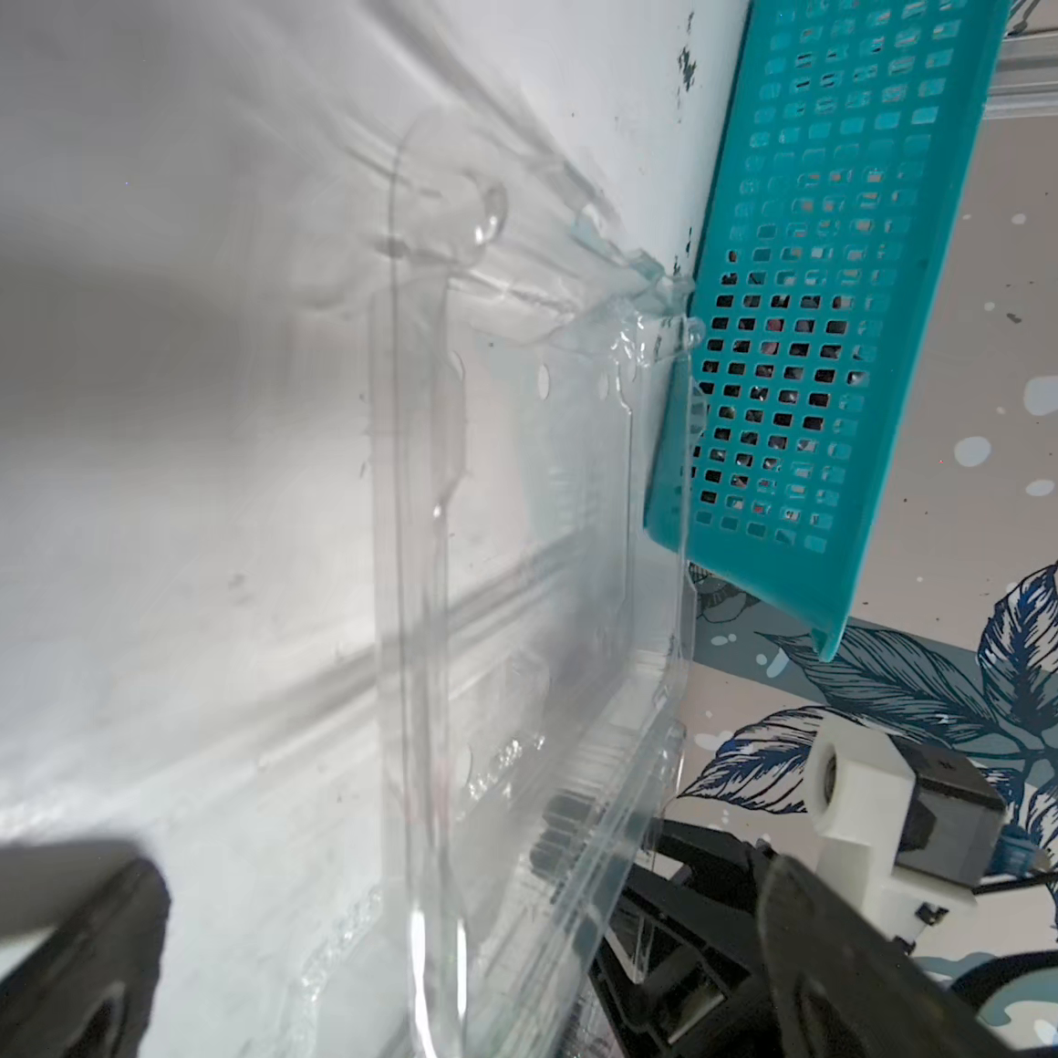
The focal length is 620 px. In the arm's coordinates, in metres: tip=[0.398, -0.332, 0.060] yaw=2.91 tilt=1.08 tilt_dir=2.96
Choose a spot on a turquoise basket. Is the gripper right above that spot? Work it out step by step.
Turquoise basket: pixel (866, 77)
Going straight down, the gripper lands at: (259, 781)
Offset right in the image ≈ 0.325 m
Offset up in the image ≈ 0.147 m
Image right, in the arm's axes = (cos(yaw), sin(yaw)) = (cos(2.91), sin(2.91)) = (-0.973, 0.230)
Image up, in the arm's axes = (-sin(yaw), cos(yaw)) = (-0.230, -0.973)
Move = offset right × image right + offset up × image up = 0.325 × (-0.973, 0.230) + 0.147 × (-0.230, -0.973) = (-0.350, -0.068) m
Target = tip + move = (0.398, -0.332) + (-0.350, -0.068) = (0.048, -0.400) m
Length of the move = √((-0.350)² + (-0.068)²) = 0.357 m
Lined up (within 0.02 m)? 0.357 ≥ 0.02, so no
